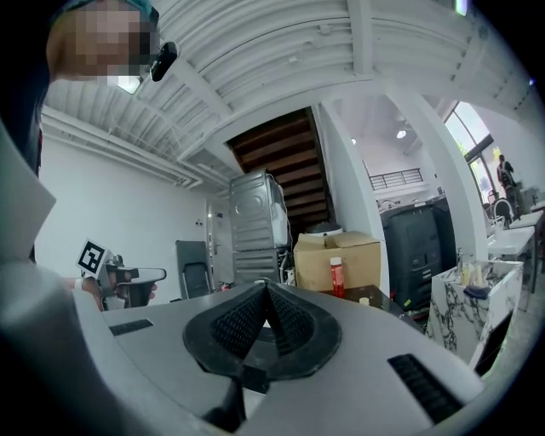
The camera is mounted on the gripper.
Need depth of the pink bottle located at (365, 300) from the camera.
33 cm

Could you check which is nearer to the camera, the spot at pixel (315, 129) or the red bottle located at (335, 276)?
the red bottle located at (335, 276)

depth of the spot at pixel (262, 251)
118 cm

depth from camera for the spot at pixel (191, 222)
230 cm

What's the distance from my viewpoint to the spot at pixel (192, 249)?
207 cm

